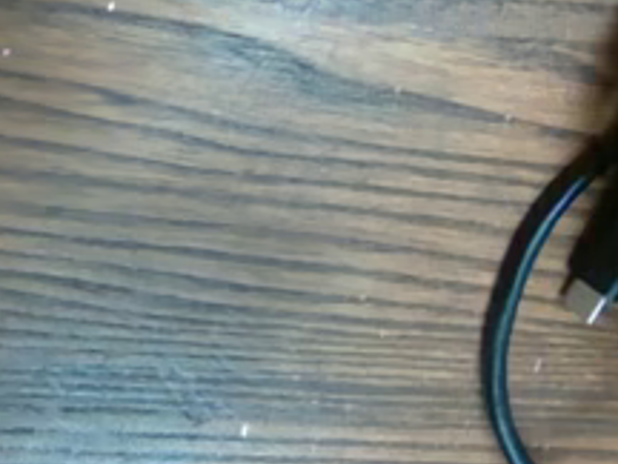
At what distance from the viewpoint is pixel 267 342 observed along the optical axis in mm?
186

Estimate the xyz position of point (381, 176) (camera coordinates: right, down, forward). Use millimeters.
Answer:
(14, -11, 181)

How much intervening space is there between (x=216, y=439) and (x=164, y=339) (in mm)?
25

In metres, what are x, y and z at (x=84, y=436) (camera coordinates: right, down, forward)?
(-0.043, 0.040, 0.183)

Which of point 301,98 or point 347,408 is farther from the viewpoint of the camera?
point 347,408

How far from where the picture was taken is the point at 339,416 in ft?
0.640

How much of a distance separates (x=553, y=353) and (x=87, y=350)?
0.098m

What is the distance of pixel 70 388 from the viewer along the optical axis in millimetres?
180

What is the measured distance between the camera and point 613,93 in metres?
0.187

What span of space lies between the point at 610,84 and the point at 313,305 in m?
0.075

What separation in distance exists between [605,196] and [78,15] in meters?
0.111

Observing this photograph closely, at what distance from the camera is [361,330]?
0.190 metres

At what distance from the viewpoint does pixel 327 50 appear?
0.171 metres

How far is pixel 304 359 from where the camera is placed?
0.621ft

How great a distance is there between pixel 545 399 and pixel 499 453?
16 mm

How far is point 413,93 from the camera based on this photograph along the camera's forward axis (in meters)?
0.177

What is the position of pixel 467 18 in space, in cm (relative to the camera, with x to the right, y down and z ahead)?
(3.0, -4.1, 17.5)

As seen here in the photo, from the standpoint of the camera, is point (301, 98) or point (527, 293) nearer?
point (301, 98)

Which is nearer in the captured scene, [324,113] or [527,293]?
[324,113]

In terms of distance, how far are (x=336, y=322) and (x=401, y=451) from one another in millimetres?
35

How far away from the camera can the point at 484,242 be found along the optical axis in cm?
19.0
